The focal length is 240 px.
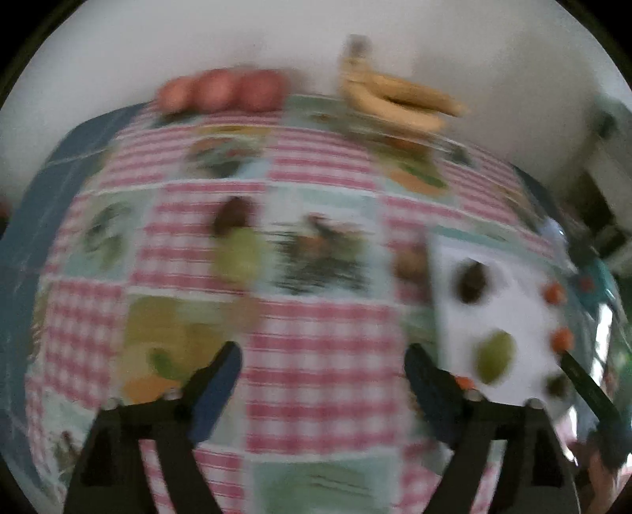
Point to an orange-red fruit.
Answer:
(463,382)

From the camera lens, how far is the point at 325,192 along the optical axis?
24.7 centimetres

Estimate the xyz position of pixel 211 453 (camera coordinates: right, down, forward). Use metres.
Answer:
(-0.083, 0.135, 0.137)

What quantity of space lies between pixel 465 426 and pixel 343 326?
14.5 cm

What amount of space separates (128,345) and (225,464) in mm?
128

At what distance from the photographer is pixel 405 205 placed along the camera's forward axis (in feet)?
0.85

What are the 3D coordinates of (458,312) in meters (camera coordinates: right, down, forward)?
(0.141, 0.035, 0.217)

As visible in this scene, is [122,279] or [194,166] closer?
[122,279]

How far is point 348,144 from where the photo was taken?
0.963 ft

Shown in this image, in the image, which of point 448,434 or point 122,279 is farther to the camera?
point 122,279

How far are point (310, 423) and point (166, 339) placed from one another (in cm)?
13.3

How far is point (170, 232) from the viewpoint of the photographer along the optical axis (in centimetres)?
20.4

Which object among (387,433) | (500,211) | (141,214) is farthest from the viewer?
(500,211)

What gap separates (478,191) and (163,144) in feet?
1.58

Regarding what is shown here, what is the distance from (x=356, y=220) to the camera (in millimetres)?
242

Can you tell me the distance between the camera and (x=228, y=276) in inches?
6.77

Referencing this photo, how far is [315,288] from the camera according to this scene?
0.681 feet

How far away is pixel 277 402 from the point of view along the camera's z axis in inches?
6.49
